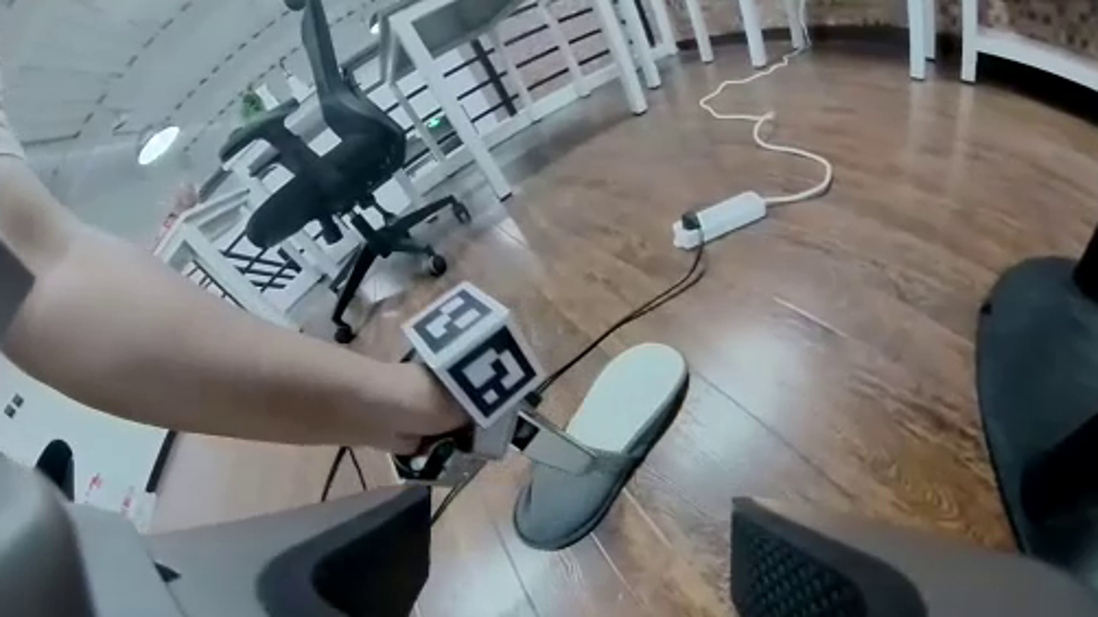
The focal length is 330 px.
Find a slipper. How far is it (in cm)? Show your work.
Location: (635, 399)
Opposite edges: (529, 545), (671, 348)
Apparent span = √((671 − 529)² + (545 − 348)²) = 243 px
Real span ≈ 33.6 cm
Depth = focal length × real span / apparent span = 330 × 33.6 / 243 = 45.6 cm
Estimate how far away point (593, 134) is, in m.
1.389
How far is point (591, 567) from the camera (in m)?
0.348
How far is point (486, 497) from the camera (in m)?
0.466
